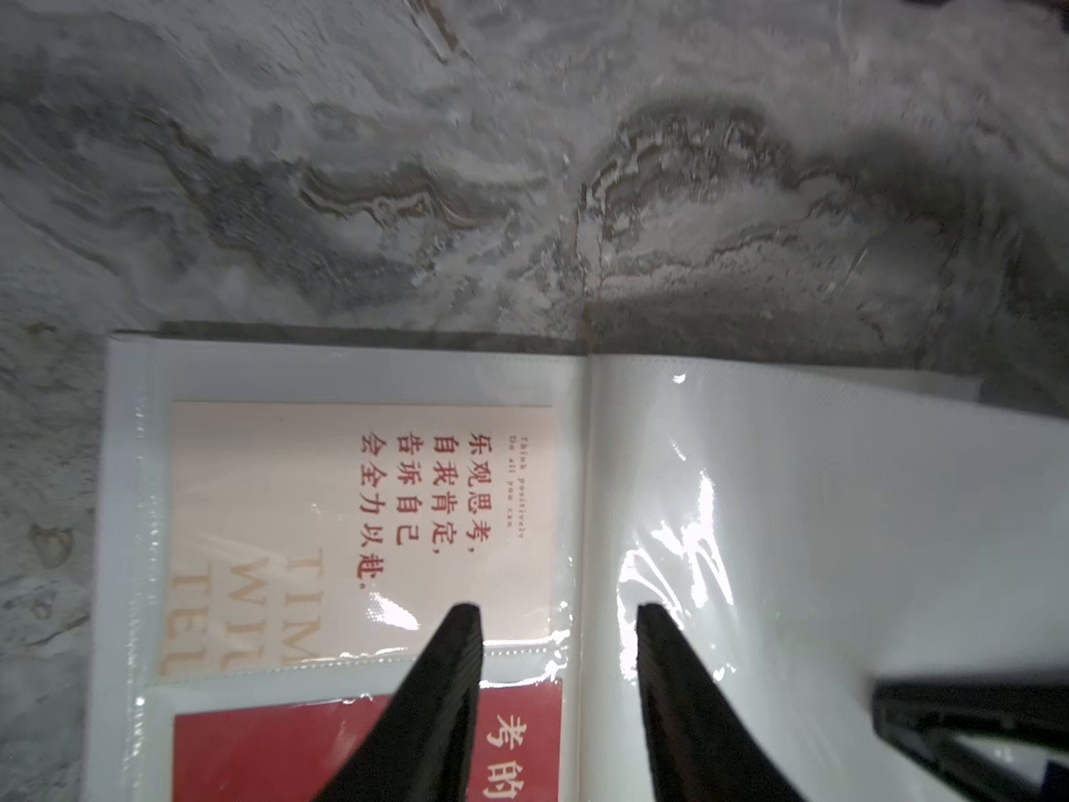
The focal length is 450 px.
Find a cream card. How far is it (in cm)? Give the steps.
Pixel: (352, 516)
Edges: (168, 540), (552, 546)
Size in pixels = √((552 - 168)² + (546 - 540)²) = 384 px
Real size ≈ 14.5 cm
Distance from the camera = focal length × real size / size in pixels = 450 × 14.5 / 384 = 17.0 cm
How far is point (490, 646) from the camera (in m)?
0.186
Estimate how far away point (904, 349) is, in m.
0.247
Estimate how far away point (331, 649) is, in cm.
17.5
